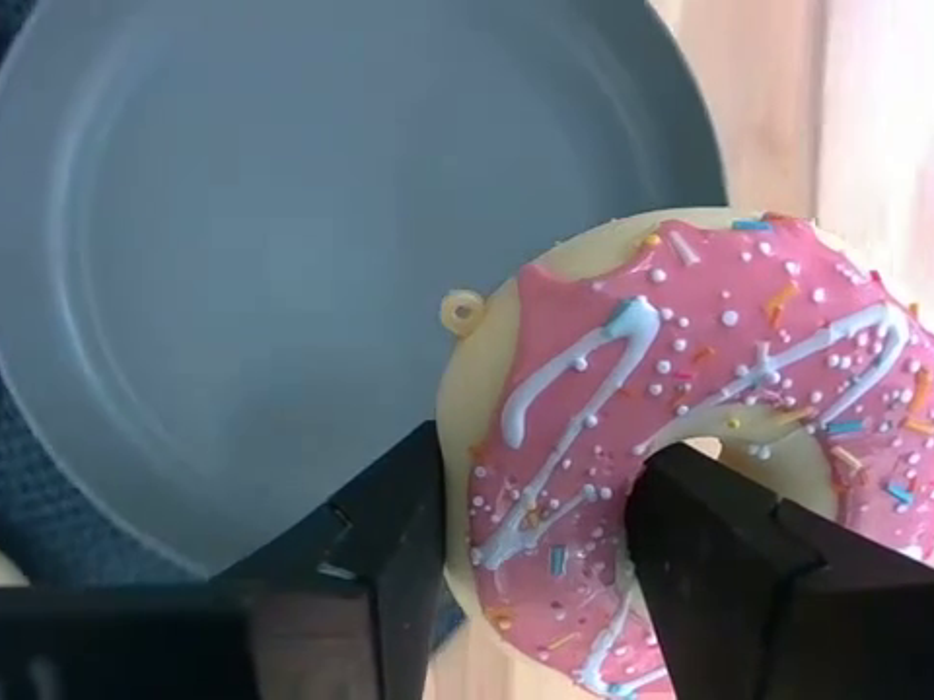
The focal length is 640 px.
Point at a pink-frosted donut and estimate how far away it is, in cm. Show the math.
Position in the image: (736, 331)
Edge pixels: (456, 557), (912, 309)
Apparent size = √((912 - 456)² + (557 - 309)²) = 519 px
Physical size ≈ 7.4 cm
Distance = focal length × physical size / apparent size = 640 × 7.4 / 519 = 9.1 cm
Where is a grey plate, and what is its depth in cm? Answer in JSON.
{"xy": [269, 166], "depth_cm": 17.9}
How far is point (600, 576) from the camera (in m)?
0.093
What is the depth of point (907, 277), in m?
0.213
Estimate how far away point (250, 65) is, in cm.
17.6
